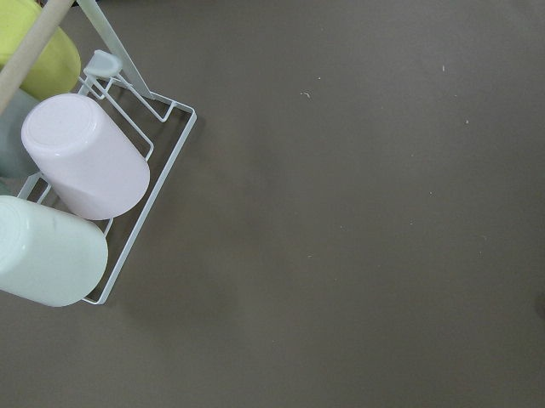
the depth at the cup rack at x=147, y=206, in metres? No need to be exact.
Maybe 0.42 metres.
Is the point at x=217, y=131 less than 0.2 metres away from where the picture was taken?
no
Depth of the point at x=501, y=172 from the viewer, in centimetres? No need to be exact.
Estimated at 44 centimetres.
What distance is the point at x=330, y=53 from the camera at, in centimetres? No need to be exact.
Maybe 47 centimetres.
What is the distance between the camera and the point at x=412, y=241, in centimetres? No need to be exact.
Roughly 42 centimetres from the viewpoint.
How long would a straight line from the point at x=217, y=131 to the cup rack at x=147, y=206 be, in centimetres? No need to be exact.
Just about 11 centimetres.
